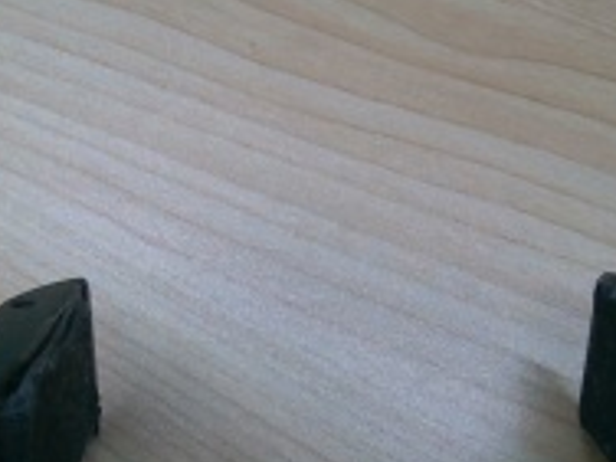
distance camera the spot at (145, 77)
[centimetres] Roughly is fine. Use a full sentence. The depth of the spot at (145, 77) is 14 cm.
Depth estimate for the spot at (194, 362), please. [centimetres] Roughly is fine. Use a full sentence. The spot at (194, 362) appears at a camera distance of 11 cm.
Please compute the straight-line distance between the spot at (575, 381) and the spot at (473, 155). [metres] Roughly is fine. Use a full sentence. The segment joining the spot at (575, 381) and the spot at (473, 155) has a length of 0.04 m.
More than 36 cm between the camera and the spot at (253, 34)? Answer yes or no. no
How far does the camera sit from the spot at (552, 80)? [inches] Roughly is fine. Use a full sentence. The distance from the camera to the spot at (552, 80) is 6 in.
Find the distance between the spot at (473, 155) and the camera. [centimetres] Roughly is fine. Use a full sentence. The range from the camera to the spot at (473, 155) is 13 cm.
